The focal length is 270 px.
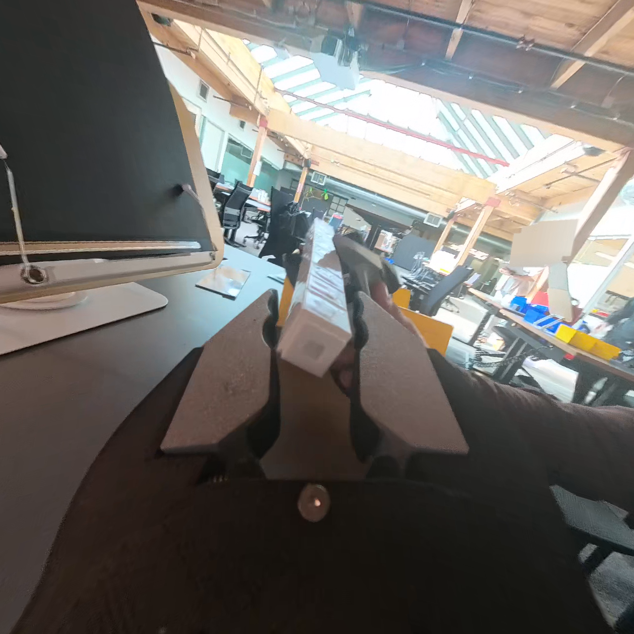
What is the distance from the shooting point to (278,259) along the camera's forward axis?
7.200 ft

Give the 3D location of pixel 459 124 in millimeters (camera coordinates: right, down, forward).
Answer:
(2599, -3500, 4840)

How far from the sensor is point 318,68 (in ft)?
11.119

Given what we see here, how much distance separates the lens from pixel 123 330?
0.293m

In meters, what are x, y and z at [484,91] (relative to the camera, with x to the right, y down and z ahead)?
(2.109, -2.831, 3.341)

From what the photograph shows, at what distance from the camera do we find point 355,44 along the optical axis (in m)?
3.254

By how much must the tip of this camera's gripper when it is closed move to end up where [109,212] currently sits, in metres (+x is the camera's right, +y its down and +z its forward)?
(-0.180, -0.077, 0.078)

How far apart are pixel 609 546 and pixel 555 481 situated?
0.198 m

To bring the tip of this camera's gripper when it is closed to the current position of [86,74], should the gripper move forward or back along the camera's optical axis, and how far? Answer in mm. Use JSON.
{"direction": "forward", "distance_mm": 77}

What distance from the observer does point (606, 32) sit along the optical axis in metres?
2.372

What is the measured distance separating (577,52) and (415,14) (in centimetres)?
169.8

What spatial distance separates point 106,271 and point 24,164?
79 mm

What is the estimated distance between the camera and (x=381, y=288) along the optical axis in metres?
0.235

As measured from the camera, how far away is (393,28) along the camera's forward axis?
10.764ft

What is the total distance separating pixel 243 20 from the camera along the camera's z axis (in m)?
3.683

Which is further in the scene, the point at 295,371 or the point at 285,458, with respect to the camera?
the point at 295,371

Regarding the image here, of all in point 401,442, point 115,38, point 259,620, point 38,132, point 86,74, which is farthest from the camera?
point 115,38

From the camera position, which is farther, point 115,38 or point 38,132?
point 115,38

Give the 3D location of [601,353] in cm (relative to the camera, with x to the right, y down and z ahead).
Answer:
(193.6, 24.6, 181.0)

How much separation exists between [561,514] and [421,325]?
39.4 centimetres

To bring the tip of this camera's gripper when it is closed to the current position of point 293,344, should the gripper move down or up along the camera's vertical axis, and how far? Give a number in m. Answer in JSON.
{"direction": "down", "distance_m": 0.024}

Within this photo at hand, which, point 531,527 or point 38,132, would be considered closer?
point 531,527

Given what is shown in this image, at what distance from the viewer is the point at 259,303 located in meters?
0.118

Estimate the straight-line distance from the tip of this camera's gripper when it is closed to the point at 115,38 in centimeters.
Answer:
35.3

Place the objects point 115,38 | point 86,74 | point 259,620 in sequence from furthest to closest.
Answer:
point 115,38
point 86,74
point 259,620

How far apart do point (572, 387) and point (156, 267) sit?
499.9 cm

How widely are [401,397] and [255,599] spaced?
0.173ft
